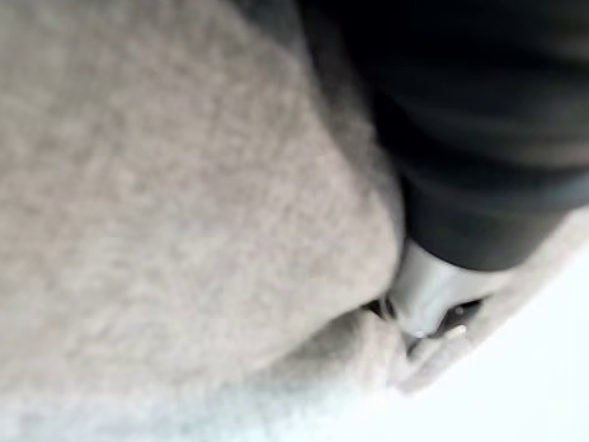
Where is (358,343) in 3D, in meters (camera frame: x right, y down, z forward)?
(0.015, 0.029, 0.091)

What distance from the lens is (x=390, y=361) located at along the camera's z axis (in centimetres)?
9.9

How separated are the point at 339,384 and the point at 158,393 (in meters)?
0.04

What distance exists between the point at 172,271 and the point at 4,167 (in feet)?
0.08

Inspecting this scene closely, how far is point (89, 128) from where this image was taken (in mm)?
52

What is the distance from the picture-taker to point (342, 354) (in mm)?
88

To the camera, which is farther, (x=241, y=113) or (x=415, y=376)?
(x=415, y=376)

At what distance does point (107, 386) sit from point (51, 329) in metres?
0.02

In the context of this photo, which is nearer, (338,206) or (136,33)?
(136,33)

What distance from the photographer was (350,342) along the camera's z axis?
9.0 cm

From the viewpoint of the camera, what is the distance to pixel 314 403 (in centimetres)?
8.3

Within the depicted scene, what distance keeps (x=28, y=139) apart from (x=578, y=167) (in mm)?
79

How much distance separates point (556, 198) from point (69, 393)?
87mm

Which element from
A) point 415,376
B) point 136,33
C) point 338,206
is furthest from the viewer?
point 415,376

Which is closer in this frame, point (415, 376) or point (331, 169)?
point (331, 169)

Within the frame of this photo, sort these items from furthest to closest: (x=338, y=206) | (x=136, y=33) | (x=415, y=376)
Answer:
(x=415, y=376) → (x=338, y=206) → (x=136, y=33)

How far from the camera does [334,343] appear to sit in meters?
0.09

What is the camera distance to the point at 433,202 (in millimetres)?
71

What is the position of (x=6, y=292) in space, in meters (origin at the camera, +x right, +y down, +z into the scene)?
(-0.038, 0.010, 0.053)

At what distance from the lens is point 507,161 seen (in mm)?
60

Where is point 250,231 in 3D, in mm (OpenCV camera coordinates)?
(-7, 2, 66)

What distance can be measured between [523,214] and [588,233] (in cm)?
2.5

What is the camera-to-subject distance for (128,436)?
0.07 meters
